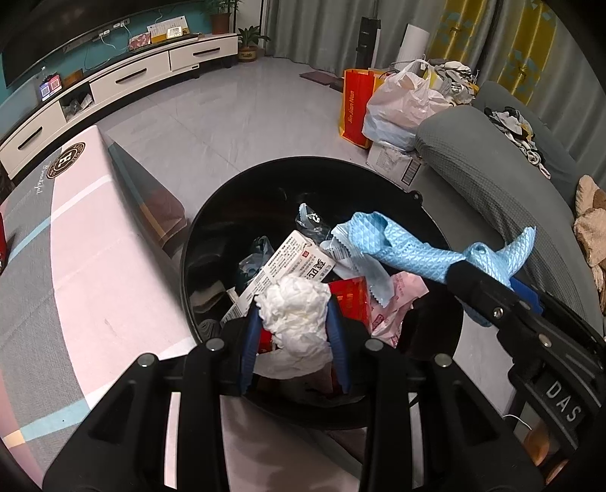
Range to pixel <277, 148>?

92 centimeters

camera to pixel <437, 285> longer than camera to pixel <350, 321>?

yes

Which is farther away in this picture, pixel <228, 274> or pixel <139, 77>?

pixel <139, 77>

